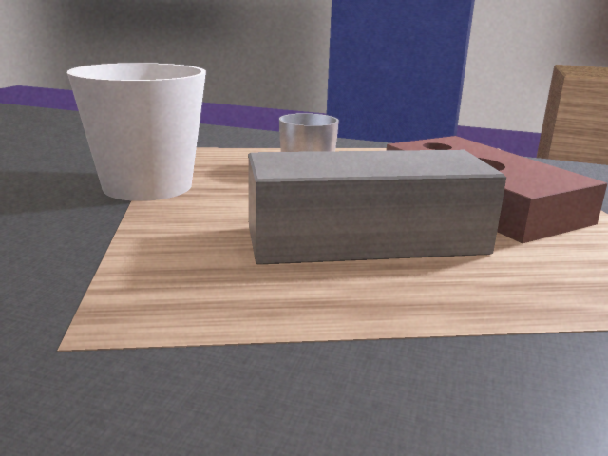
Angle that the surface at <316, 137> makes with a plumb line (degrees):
3
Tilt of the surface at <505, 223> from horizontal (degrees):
90
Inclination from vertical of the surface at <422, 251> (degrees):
2
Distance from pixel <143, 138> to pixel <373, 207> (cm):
16.3
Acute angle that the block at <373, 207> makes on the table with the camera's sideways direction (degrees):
9
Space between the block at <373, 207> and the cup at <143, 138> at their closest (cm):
7.0
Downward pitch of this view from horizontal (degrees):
23
